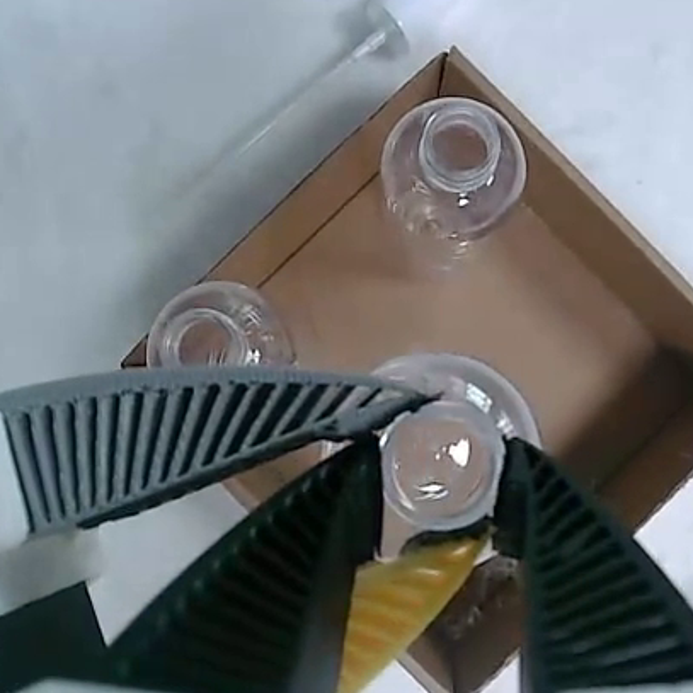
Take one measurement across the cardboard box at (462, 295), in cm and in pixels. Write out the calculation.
Actual size ≈ 16.5 cm
Edge pixels: (327, 158), (665, 500)
Size in the image = sqrt((665 - 327)^2 + (500 - 158)^2) = 481 px
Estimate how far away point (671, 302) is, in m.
0.280
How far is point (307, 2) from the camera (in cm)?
30.3
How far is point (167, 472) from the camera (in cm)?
11.8
